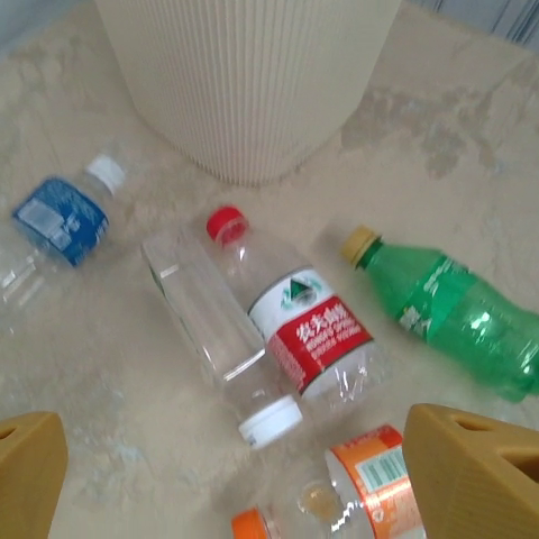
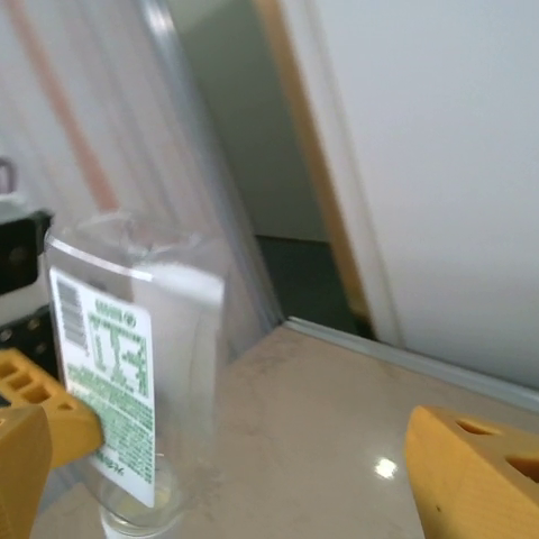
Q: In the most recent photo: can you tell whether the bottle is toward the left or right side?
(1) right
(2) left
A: 2
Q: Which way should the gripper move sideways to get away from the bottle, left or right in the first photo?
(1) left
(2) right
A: 1
